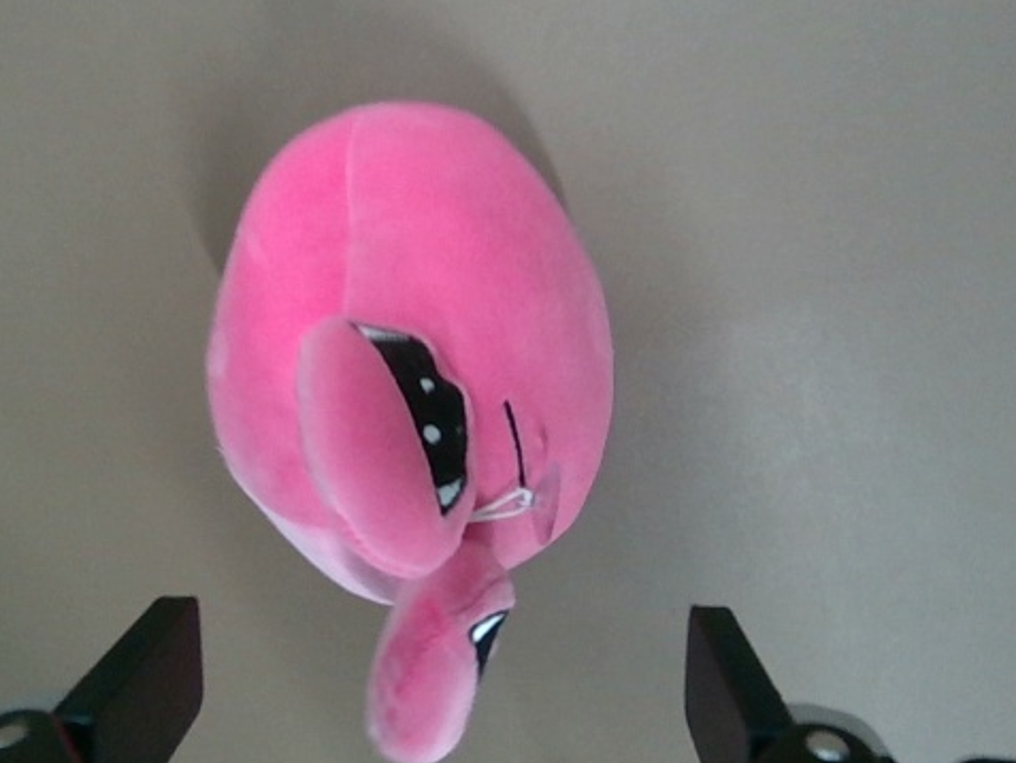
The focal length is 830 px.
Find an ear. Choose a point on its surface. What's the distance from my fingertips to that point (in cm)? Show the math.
Where the fingertips would meet: at (444, 656), depth: about 16.4 cm
Ear: at (450, 612), depth: about 20.8 cm
Forward = object depth - fingertip depth = 20.8 - 16.4 = 4.4 cm
Right of the fingertips: about -0.1 cm
Down from the fingertips: about 0.6 cm
Distance = sqrt(forward^2 + right^2 + down^2) = sqrt(4.4^2 + (-0.1)^2 + 0.6^2) = 4.4 cm
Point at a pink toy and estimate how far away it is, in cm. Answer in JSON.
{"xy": [412, 354], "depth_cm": 18.9}
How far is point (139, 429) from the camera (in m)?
0.39
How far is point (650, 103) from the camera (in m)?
0.30
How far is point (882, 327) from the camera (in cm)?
32.6
